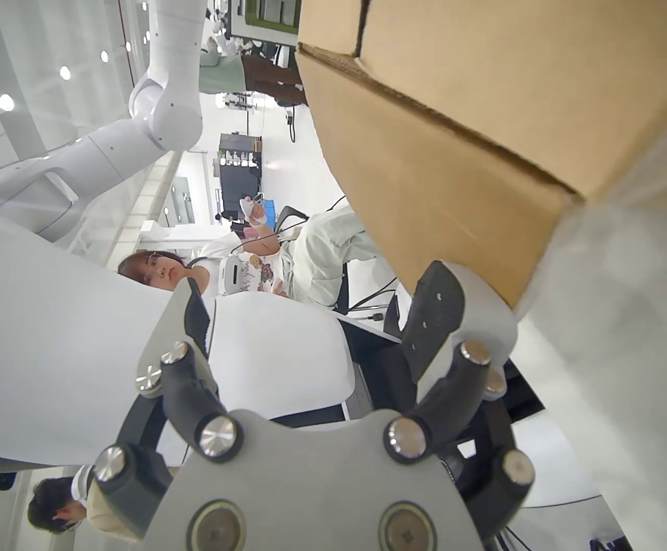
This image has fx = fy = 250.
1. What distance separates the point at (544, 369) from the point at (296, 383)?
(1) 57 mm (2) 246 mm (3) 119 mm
(2) 246 mm
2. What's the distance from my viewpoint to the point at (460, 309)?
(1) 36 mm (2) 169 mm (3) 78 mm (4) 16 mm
(3) 78 mm
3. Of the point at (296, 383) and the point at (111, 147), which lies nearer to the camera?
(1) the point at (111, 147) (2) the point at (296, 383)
(2) the point at (296, 383)
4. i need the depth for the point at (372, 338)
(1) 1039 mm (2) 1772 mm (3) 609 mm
(3) 609 mm
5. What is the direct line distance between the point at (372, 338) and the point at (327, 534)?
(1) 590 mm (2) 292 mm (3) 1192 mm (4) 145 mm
(1) 590 mm
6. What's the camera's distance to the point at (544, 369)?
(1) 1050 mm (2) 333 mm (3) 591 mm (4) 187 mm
(4) 187 mm
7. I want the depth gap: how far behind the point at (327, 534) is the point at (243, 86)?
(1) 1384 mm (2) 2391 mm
(2) 2391 mm
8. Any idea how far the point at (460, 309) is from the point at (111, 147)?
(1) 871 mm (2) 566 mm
(2) 566 mm
